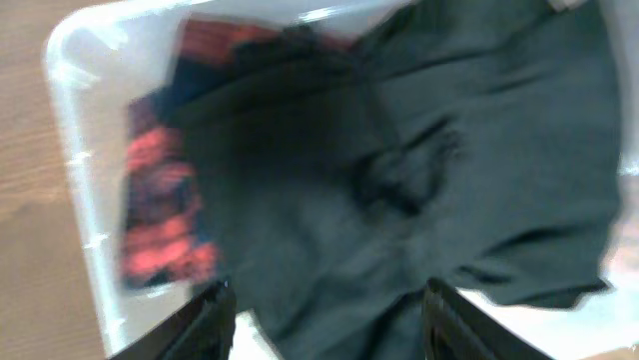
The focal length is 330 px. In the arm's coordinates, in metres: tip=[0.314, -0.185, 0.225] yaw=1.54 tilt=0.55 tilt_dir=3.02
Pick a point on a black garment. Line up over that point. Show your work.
Black garment: at (402, 158)
Where the gripper would land: (310, 254)
Gap right in the image ≈ 0.055 m
Gap up in the image ≈ 0.057 m
Image right, in the arm's axes = (cos(yaw), sin(yaw)) = (cos(1.54), sin(1.54)) = (0.031, 1.000)
Image up, in the arm's axes = (-sin(yaw), cos(yaw)) = (-1.000, 0.031)
Move = gap right × image right + gap up × image up = 0.055 × (0.031, 1.000) + 0.057 × (-1.000, 0.031) = (-0.055, 0.057) m
New position = tip + move = (0.314, -0.185) + (-0.055, 0.057) = (0.259, -0.128) m
Distance to move = √((-0.055)² + 0.057²) = 0.079 m
Already lined up (within 0.02 m)? 0.079 ≥ 0.02, so no
